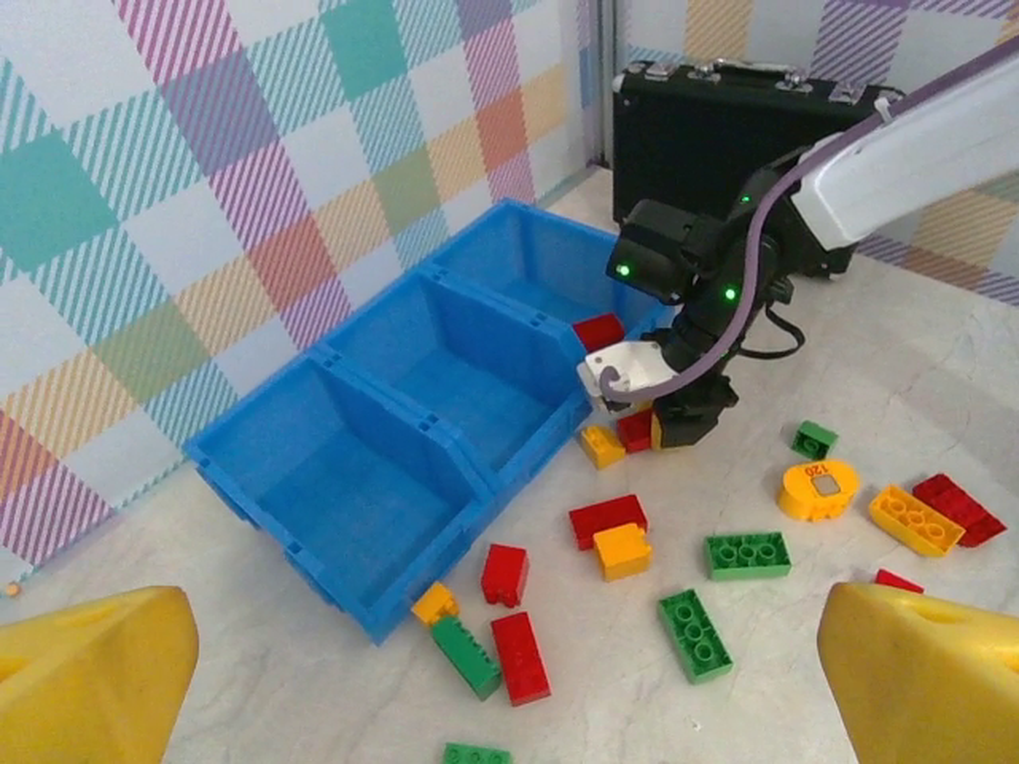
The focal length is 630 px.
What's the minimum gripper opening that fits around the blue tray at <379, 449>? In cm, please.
25cm
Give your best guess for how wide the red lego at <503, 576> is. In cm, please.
3cm
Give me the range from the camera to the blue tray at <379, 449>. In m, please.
0.65m
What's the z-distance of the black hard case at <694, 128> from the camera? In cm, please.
70cm
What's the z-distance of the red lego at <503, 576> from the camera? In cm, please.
52cm
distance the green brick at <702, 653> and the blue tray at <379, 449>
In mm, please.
358mm
